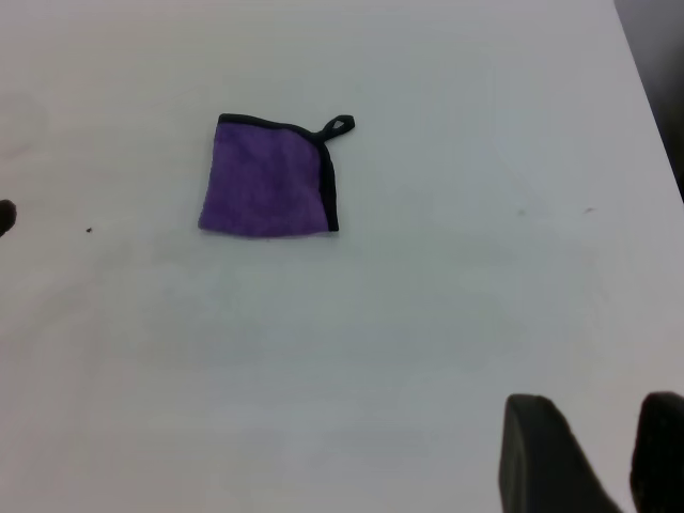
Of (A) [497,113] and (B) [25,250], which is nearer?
(B) [25,250]

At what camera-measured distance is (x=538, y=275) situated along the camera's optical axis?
54.0 cm

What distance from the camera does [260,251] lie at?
549 mm

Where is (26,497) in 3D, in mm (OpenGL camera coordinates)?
(-211, -161, -446)

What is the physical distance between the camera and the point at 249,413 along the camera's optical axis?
478 millimetres

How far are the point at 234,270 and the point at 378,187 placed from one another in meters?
0.151

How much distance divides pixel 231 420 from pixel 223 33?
416 mm

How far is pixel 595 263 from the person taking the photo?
0.546 m

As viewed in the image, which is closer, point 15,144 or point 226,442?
point 226,442

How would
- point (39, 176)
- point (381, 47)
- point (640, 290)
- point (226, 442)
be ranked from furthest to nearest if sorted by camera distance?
point (381, 47) → point (39, 176) → point (640, 290) → point (226, 442)

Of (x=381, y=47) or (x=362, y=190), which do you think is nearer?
(x=362, y=190)

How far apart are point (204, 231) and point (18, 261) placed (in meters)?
0.153

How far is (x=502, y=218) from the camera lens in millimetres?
569

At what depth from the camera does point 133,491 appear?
1.473ft

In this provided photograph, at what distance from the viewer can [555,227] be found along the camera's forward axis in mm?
564

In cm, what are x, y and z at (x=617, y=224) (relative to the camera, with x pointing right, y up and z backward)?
(24.2, 3.2, -56.5)

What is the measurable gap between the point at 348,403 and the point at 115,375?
0.578 feet

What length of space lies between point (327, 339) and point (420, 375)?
77mm

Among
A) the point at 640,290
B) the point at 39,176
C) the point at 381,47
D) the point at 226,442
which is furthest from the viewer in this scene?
the point at 381,47

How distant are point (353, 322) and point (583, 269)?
197 millimetres

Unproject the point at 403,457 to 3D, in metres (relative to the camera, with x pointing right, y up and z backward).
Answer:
(0.048, -0.139, -0.462)

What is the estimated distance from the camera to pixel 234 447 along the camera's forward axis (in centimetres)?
46.5

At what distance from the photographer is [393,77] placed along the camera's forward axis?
25.86 inches
